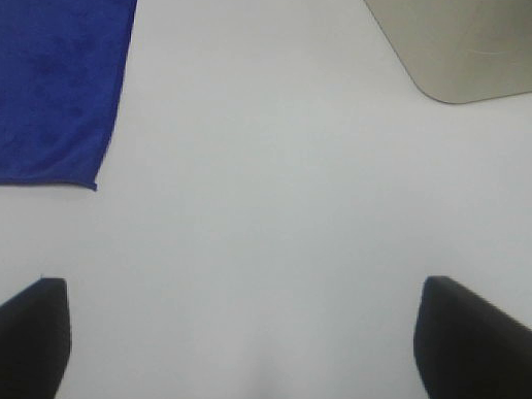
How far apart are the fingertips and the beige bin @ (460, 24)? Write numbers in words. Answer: Three hundred thirty-one millimetres.
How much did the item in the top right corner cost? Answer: The photo can't tell us its price.
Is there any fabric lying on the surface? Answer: Yes, a piece of cloth.
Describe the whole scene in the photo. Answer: A mostly bare, pale surface fills the view. A dark blue cloth lies at the upper left, and part of a smooth beige or grey object with a rounded corner shows at the upper right. Two dark gripper fingers poke in at the lower left and lower right edges.
